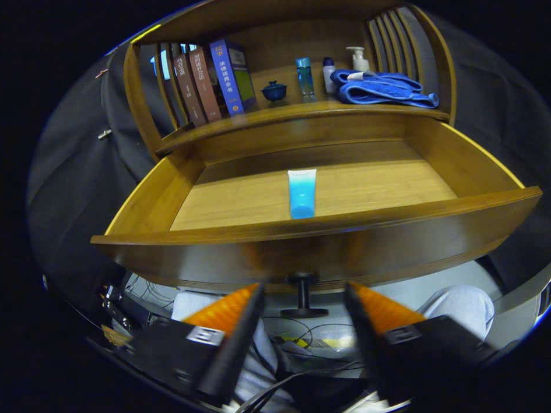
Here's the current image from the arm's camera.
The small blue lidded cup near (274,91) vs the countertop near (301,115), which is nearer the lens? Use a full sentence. Comparing the small blue lidded cup near (274,91) with the countertop near (301,115), the nearer to the camera is the countertop.
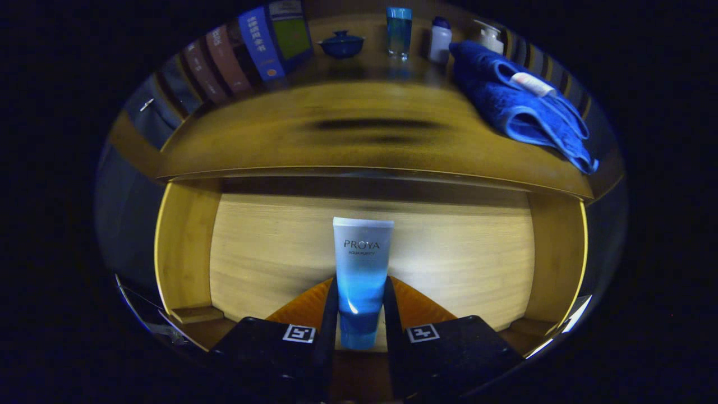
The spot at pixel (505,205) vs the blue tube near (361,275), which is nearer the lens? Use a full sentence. Comparing the spot at pixel (505,205) with the blue tube near (361,275), the nearer to the camera is the blue tube near (361,275).
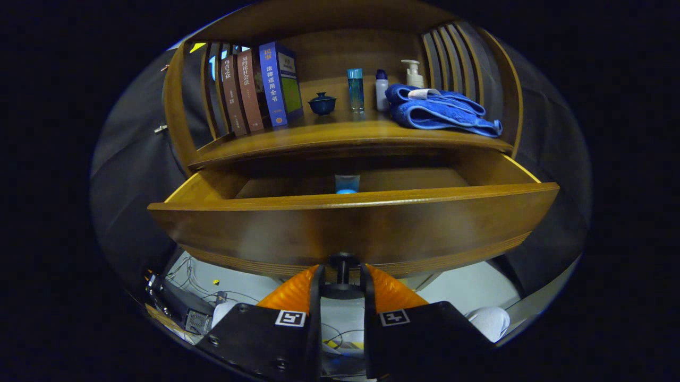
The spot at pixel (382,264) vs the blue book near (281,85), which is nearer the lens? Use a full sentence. Comparing the spot at pixel (382,264) with the blue book near (281,85), the nearer to the camera is the spot at pixel (382,264).
